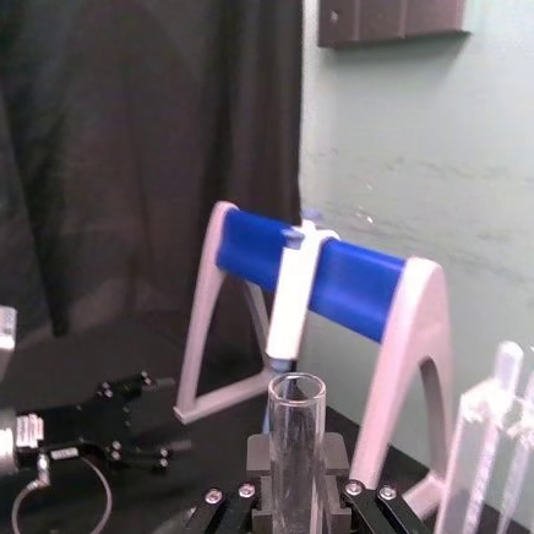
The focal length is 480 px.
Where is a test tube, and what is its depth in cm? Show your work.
Position in the image: (299, 459)
Endpoints: (271, 459), (322, 459)
Span in pixels = 322 - 271 = 51 px
True span ~ 1.5 cm
Distance from the camera = focal length * true span / span in pixels = 480 * 1.5 / 51 = 14.1 cm
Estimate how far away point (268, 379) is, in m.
0.702
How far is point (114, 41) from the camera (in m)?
0.728
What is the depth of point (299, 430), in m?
0.140
